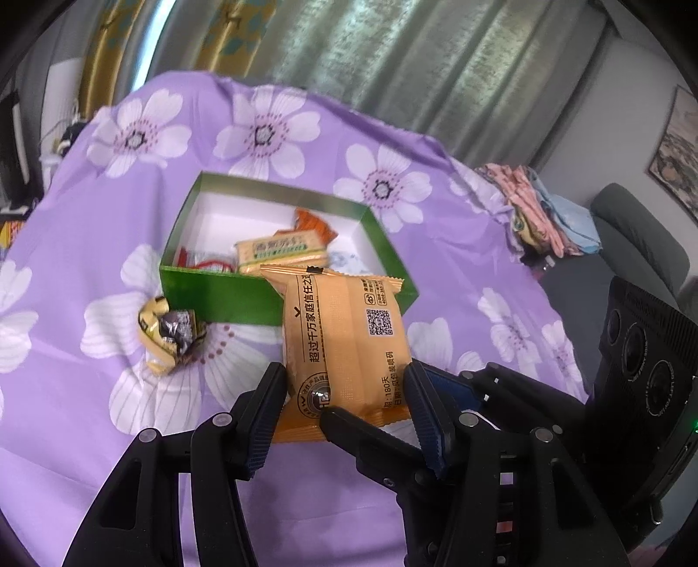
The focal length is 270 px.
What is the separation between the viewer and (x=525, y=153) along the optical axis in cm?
104.5

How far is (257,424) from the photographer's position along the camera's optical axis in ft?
0.25

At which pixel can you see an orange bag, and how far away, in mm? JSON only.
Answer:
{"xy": [313, 222], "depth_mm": 346}

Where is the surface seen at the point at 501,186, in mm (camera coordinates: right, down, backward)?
(489, -353, -691)

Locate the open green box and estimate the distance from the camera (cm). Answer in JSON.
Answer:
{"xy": [218, 296], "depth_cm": 22.1}

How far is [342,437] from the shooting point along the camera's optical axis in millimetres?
95

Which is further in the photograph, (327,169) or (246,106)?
(327,169)

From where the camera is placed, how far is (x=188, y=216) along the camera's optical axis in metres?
0.28

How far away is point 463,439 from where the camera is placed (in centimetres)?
6.9

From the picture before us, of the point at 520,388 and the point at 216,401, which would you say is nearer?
the point at 520,388

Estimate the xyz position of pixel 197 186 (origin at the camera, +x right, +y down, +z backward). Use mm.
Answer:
(-196, -147, -292)

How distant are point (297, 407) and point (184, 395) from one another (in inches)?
5.87

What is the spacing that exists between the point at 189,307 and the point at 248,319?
62 mm

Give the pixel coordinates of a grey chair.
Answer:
(641,244)

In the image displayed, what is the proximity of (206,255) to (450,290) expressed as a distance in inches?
16.12

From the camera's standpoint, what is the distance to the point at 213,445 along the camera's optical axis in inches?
2.49

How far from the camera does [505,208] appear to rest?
0.67 meters

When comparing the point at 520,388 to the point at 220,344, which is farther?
the point at 220,344

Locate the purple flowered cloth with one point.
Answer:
(87,436)

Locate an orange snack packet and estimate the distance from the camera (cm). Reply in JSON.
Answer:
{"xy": [344, 331], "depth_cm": 11.9}

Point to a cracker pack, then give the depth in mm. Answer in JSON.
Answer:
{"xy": [279, 248], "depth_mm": 302}

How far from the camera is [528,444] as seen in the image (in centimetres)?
6.3

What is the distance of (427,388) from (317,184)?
541 millimetres
